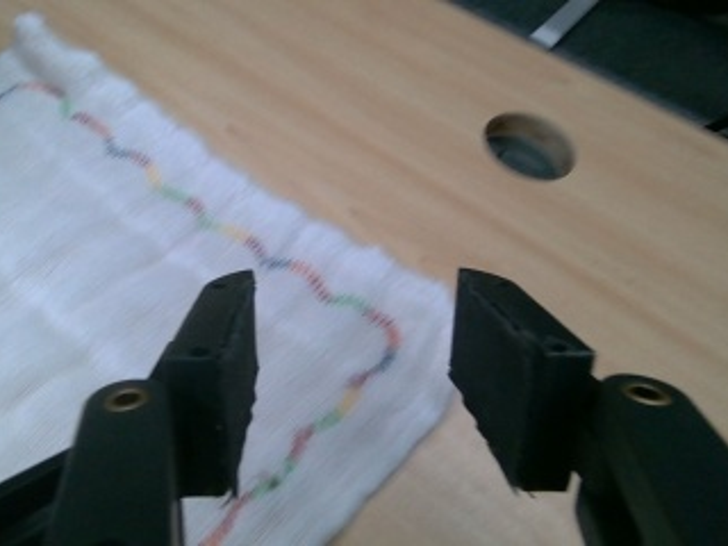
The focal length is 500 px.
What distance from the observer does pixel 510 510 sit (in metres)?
0.174

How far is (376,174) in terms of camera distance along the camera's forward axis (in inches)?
9.52

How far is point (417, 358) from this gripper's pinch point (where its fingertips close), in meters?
0.091

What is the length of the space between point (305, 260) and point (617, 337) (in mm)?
136

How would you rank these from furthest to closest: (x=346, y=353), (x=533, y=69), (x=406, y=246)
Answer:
(x=533, y=69)
(x=406, y=246)
(x=346, y=353)

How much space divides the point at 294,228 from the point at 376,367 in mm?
71

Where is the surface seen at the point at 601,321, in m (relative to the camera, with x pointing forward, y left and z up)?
(0.222, -0.101, -0.021)

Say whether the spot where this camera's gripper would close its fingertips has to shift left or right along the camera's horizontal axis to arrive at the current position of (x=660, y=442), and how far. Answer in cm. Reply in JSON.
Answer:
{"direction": "right", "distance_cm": 3.7}

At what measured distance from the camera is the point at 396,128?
0.261 m

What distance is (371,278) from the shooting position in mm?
211

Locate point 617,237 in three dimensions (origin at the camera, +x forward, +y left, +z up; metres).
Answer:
(0.250, -0.121, 0.017)

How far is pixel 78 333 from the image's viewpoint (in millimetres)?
174

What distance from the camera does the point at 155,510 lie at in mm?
48

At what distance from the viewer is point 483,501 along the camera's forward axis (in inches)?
6.84

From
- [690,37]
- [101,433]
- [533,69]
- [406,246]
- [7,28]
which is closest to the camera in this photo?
[101,433]

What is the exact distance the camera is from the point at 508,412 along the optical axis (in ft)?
0.261

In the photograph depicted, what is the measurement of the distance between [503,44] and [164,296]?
0.851 ft

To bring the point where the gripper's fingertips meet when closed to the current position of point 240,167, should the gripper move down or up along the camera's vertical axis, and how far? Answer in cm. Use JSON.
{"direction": "up", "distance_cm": 5.6}

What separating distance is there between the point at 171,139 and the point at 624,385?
0.218m

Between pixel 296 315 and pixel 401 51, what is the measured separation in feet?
0.610

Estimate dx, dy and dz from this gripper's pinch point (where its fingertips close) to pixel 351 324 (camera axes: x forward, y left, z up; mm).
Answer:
(86, 3, -14)

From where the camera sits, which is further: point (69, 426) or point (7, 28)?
point (7, 28)

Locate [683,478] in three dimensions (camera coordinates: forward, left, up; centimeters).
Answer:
(5.6, -3.4, -2.2)

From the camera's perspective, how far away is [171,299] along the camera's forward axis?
188 millimetres

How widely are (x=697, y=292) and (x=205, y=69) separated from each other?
0.871 ft

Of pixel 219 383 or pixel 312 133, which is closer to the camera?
pixel 219 383

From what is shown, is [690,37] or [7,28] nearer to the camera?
[7,28]
